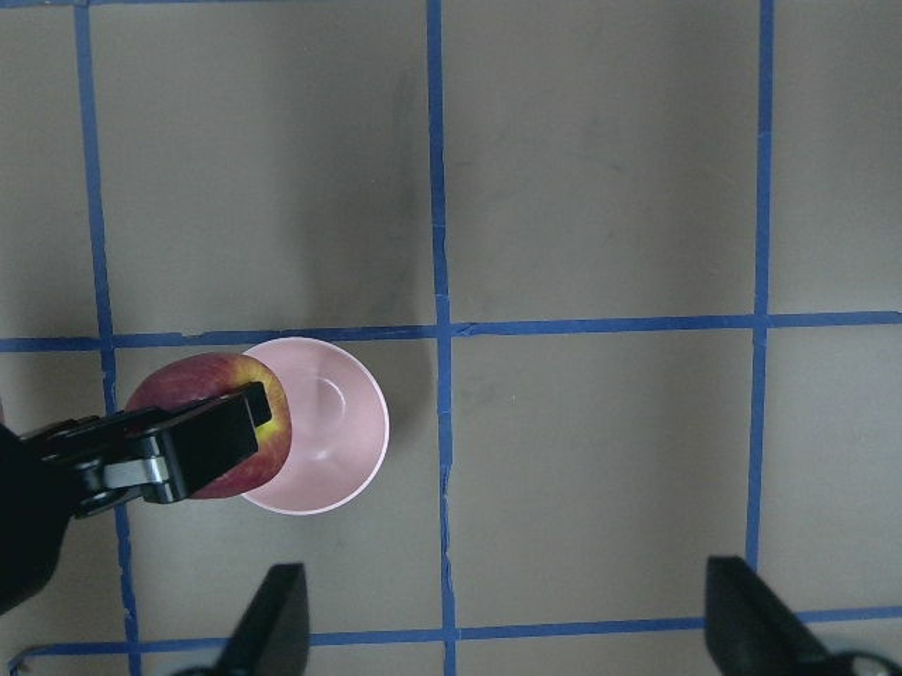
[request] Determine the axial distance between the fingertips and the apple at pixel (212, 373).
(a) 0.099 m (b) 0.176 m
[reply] b
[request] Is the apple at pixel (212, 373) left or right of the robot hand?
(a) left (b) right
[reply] a
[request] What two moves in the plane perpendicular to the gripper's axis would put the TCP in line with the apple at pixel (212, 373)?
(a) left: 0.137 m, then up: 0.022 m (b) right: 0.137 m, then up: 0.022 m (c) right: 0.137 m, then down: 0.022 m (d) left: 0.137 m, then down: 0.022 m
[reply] a
